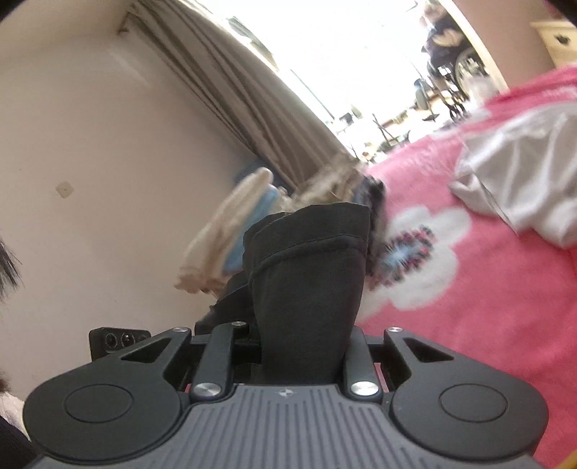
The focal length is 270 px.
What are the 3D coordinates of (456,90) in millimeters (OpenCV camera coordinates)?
(1309, -1223, 1516)

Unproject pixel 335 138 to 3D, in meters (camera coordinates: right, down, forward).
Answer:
(0.314, -0.708, 1.637)

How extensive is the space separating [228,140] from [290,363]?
6.944ft

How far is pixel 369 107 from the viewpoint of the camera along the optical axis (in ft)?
6.559

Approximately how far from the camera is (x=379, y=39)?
221.3cm

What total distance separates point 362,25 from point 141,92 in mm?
2432

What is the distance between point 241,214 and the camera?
0.632 meters

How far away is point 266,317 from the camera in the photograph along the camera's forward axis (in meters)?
0.086

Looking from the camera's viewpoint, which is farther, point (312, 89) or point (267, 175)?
point (312, 89)

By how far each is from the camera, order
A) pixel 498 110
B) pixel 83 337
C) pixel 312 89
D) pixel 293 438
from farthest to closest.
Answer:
pixel 312 89 > pixel 83 337 > pixel 498 110 > pixel 293 438

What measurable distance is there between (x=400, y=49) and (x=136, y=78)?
2672 millimetres

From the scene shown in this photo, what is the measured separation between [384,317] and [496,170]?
288 millimetres

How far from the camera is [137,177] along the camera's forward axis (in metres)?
1.397

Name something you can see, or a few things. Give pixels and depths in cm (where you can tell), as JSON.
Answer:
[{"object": "blanket", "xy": [486, 307], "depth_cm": 21.6}, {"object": "loose white garment", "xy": [522, 173]}]

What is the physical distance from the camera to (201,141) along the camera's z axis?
5.925ft

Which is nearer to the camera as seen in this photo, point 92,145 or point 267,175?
point 267,175

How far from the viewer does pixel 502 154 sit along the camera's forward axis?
1.001 feet

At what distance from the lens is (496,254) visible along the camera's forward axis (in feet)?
0.811
